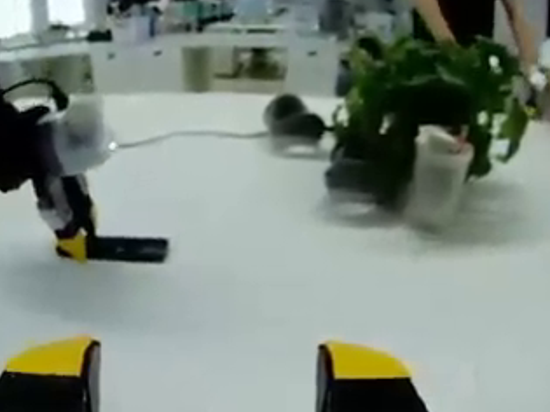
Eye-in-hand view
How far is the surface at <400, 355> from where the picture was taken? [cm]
33.3 centimeters
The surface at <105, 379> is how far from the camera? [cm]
28.0 centimeters
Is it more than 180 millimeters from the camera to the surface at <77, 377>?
nope
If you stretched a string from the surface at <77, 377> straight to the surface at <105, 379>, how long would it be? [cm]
25.0 centimeters
